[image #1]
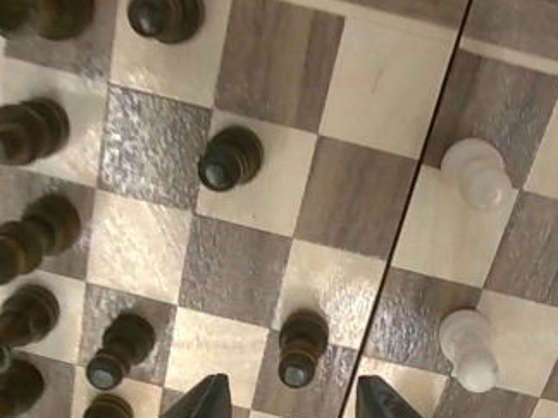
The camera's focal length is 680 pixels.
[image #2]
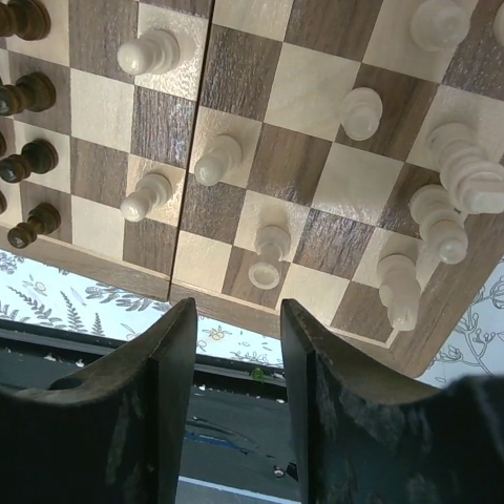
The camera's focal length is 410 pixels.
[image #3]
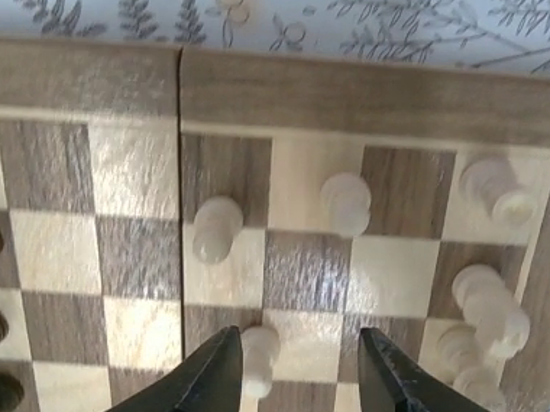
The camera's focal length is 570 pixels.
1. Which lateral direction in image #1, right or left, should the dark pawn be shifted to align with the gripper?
Right
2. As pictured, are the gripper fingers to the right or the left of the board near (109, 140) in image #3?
Right
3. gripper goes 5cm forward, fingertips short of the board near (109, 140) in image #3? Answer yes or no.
Yes
